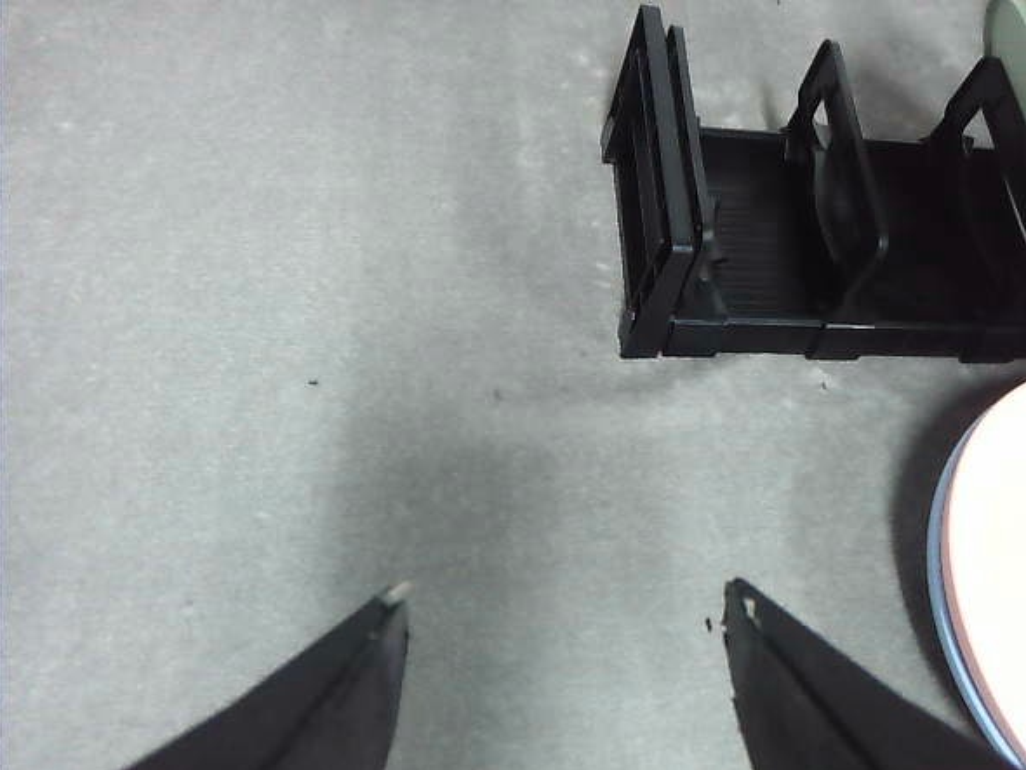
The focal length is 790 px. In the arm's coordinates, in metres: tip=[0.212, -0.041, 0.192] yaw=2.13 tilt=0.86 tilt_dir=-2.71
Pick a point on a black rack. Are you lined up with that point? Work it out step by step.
Black rack: at (811, 238)
Going straight down, the gripper lands at: (500, 737)
Gap right in the picture ≈ 0.134 m
Gap up in the picture ≈ 0.214 m
Picture right, in the arm's axes = (cos(yaw), sin(yaw)) = (cos(2.13), sin(2.13)) = (-0.531, 0.848)
Picture up, in the arm's axes = (-sin(yaw), cos(yaw)) = (-0.848, -0.531)
Move = gap right × picture right + gap up × picture up = 0.134 × (-0.531, 0.848) + 0.214 × (-0.848, -0.531) = (-0.253, 0.000) m
Goal = tip + move = (0.212, -0.041) + (-0.253, 0.000) = (-0.041, -0.041) m
Length of the move = √((-0.253)² + 0.000²) = 0.253 m
Lined up (within 0.02 m)? 0.253 ≥ 0.02, so no
